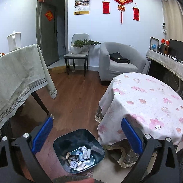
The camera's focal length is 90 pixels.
what is distance of the surface at (54, 138) to the camera
(in centimetres)
=> approximately 62.8 cm
Roughly how far is the surface at (96, 23) from the pink-clothed table near (150, 101) in the actual scene, in centimetres?
=> approximately 169.9 cm
How much farther off is the floor bin near (78, 150) than the pink-clothed table near (150, 101), in centimetres?
=> approximately 25.6 cm
Let me know the depth of the surface at (122, 83). (in centimetres)
=> approximately 40.3 cm
For the surface at (125, 37) and the surface at (142, 82), whose distance to the camera is larger?
=> the surface at (125, 37)
distance from the floor bin near (78, 150) to the surface at (142, 82), in centimetres?
=> approximately 65.5 cm
Estimate the distance between the camera and the surface at (96, 23). (in centimetres)
=> approximately 129.4 cm
How far from the surface at (107, 135) is the surface at (122, 83), in centimetres?
=> approximately 25.3 cm
